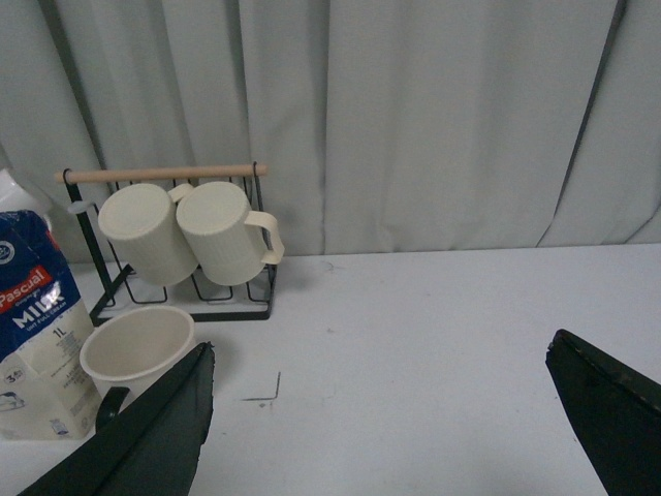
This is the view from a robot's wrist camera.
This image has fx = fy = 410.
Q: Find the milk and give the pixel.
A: column 36, row 331
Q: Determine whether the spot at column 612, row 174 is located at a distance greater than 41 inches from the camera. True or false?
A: False.
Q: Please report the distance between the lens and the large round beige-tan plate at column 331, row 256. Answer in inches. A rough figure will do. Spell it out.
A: No large round beige-tan plate in view.
